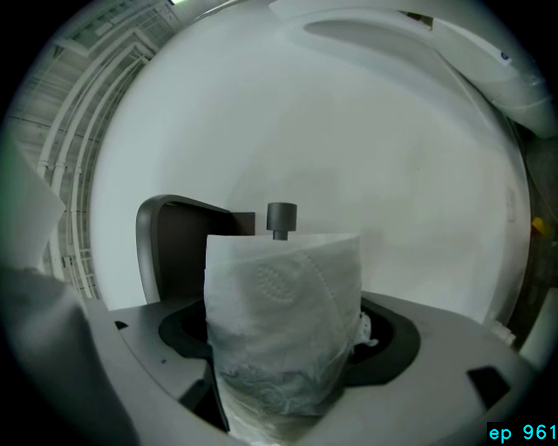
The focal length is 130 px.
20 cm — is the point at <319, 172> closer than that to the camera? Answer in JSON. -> {"answer": true}
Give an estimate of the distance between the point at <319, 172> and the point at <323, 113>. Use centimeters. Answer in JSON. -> {"answer_cm": 8.4}
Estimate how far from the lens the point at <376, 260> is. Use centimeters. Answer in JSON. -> {"answer_cm": 12.6}
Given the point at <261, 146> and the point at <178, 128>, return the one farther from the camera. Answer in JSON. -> {"answer": "point at <178, 128>"}
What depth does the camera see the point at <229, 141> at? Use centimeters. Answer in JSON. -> {"answer_cm": 15.3}
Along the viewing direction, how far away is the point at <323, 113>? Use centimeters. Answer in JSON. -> {"answer_cm": 13.4}
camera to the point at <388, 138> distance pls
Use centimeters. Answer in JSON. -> {"answer_cm": 12.1}
